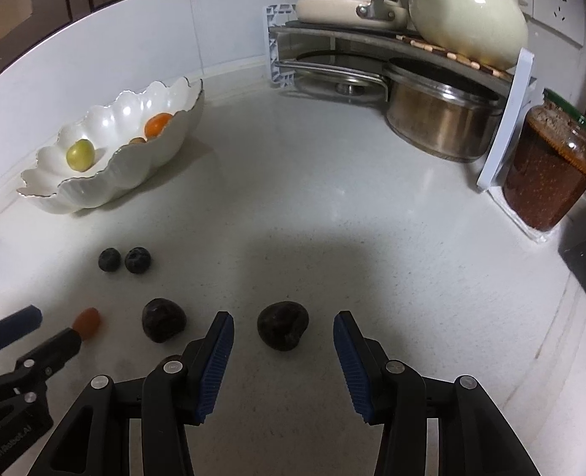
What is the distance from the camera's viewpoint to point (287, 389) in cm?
12.9

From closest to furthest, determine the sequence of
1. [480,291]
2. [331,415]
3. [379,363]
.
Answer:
[379,363] < [331,415] < [480,291]

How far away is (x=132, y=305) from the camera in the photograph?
6.39 inches

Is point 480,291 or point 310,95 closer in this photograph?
point 480,291

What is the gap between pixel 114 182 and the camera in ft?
0.65

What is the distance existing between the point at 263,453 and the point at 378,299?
4.71 inches

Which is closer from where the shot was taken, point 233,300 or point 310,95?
point 233,300

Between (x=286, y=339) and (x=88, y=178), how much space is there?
208 millimetres

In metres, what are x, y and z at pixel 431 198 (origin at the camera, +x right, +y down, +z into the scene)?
(0.136, -0.040, 0.228)

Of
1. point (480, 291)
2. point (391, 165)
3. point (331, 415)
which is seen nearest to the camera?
point (331, 415)

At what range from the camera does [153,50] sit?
0.31 m

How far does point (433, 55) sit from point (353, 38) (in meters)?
0.11

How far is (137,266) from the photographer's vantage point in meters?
0.17

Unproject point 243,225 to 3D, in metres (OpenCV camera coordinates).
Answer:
(-0.040, -0.010, 0.209)

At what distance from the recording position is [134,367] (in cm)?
13.3

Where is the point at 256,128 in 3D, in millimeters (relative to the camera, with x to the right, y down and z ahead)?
(-47, -145, 322)

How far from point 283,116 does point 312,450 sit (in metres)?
0.37

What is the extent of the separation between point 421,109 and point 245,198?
0.22 meters

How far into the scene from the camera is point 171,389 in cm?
6.2

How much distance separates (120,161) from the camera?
18.3 centimetres

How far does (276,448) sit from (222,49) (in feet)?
1.82

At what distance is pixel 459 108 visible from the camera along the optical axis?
0.21 metres
